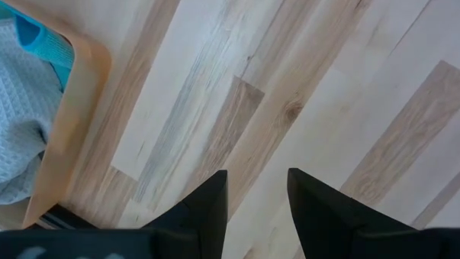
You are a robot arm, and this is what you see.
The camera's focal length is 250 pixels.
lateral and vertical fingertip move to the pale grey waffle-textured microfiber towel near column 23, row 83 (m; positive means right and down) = (-0.228, -0.021)
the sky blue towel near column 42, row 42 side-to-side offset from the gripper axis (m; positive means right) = -0.190
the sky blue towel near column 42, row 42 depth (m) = 0.229
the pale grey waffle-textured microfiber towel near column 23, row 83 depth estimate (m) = 0.253
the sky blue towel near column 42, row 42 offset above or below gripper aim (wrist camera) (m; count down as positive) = -0.061
